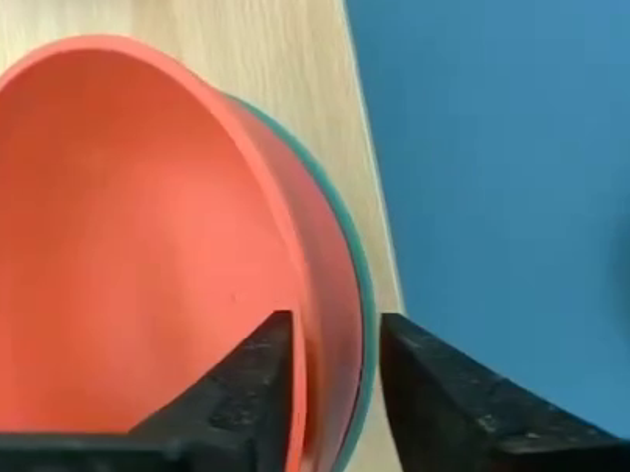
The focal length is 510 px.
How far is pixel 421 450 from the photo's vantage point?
0.079m

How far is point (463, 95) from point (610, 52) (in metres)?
0.087

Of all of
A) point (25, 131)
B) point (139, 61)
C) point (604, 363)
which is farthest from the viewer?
point (604, 363)

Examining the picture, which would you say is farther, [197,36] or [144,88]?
[197,36]

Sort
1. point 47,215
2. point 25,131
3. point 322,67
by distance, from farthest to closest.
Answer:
point 322,67 > point 47,215 > point 25,131

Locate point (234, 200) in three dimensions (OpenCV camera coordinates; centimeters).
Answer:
(-2.6, -1.1, 16.0)

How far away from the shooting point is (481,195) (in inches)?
12.94

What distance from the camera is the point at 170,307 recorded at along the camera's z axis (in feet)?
0.581

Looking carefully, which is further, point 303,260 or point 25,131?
point 25,131

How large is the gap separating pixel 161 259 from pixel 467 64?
25.5 cm

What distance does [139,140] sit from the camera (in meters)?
0.158

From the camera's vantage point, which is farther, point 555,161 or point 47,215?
point 555,161

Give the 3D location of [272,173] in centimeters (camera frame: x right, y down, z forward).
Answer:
(-0.9, -1.2, 9.8)

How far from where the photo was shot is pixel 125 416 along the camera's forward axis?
0.567 feet

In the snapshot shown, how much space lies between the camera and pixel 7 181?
15.6 centimetres

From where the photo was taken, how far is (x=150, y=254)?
0.178 m

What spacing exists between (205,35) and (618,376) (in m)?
0.295

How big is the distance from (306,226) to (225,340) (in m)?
0.081

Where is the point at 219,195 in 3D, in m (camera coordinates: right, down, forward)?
(-0.032, -0.013, 0.163)

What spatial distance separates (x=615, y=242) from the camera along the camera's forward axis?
305mm

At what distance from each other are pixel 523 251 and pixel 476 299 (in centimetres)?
4.2

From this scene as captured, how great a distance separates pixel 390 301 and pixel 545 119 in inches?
7.80

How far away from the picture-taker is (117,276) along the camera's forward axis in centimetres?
18.1
